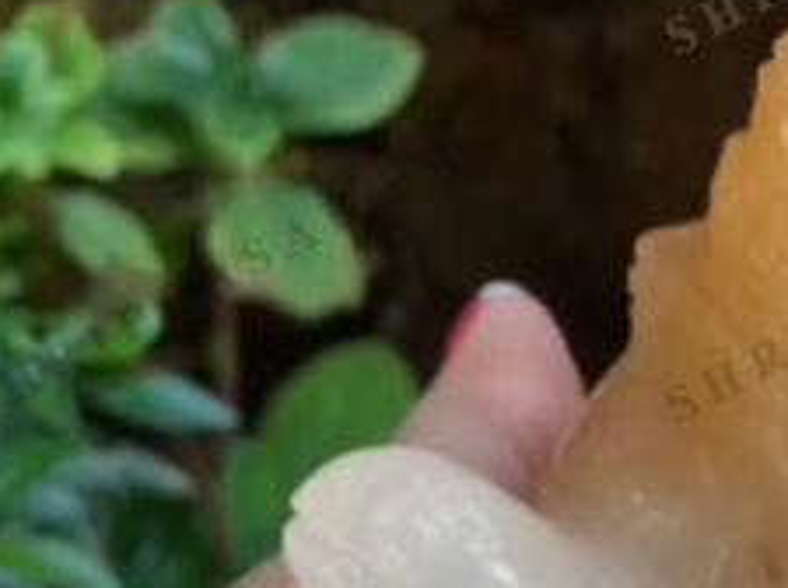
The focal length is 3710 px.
Of the point at (x=761, y=523) and the green leaf at (x=313, y=435), the one farther from the camera is the green leaf at (x=313, y=435).
Of the point at (x=646, y=173) and the point at (x=411, y=498), the one farther from the camera is the point at (x=646, y=173).
In camera coordinates, the point at (x=688, y=99) has a depth of 58.7 cm.
In the real scene, the point at (x=411, y=498) and the green leaf at (x=313, y=435) are separated by 10.7 cm, point to point.
distance from the point at (x=761, y=523) to the point at (x=646, y=173) is roughly 20.0 cm
